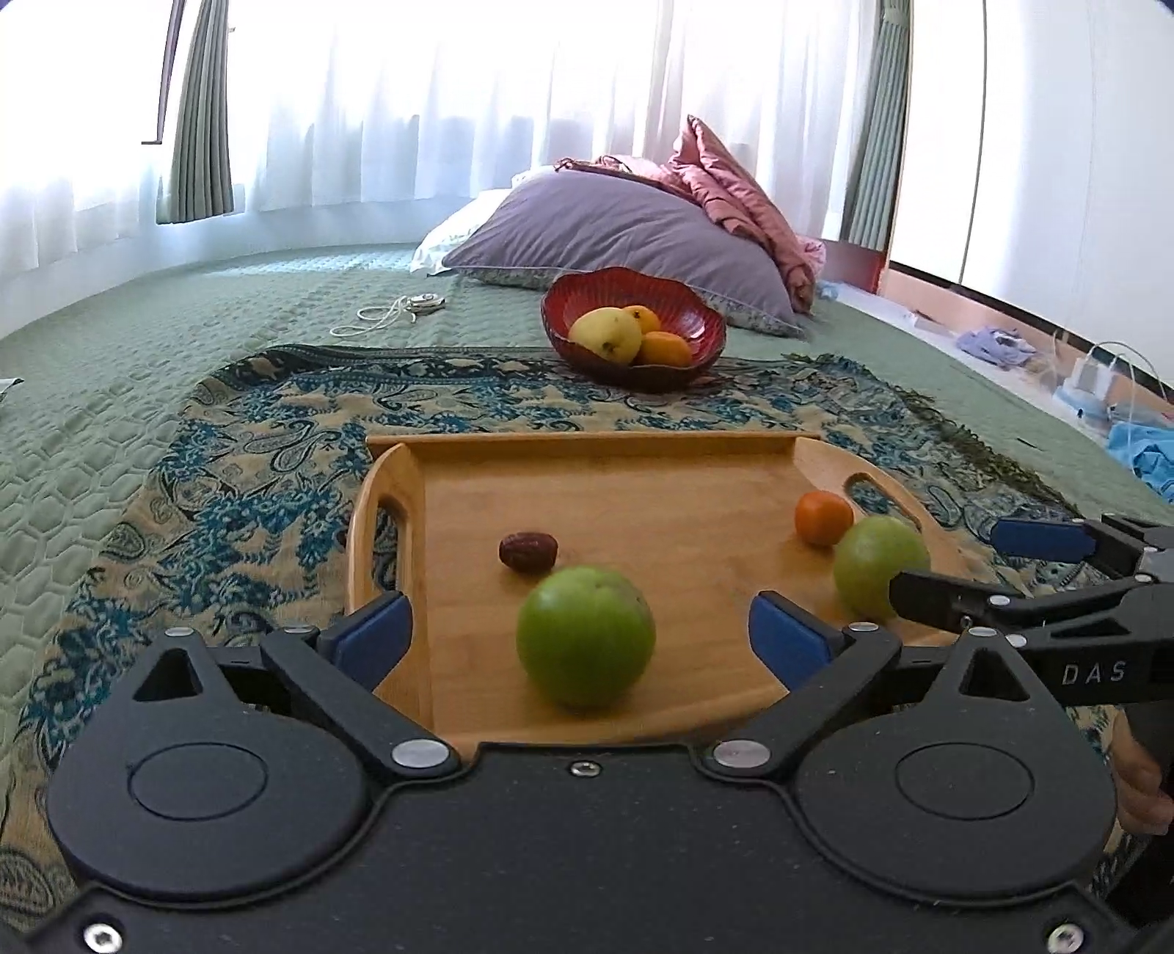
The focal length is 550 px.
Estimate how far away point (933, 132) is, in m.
1.219
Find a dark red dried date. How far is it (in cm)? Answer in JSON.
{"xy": [527, 551], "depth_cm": 28.4}
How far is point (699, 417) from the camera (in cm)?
52.8
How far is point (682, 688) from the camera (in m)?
0.234
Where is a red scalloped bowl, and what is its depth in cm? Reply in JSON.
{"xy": [593, 293], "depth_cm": 67.5}
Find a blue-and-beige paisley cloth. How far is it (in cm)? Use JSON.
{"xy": [243, 470], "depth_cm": 35.1}
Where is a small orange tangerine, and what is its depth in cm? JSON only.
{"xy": [824, 518], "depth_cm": 32.4}
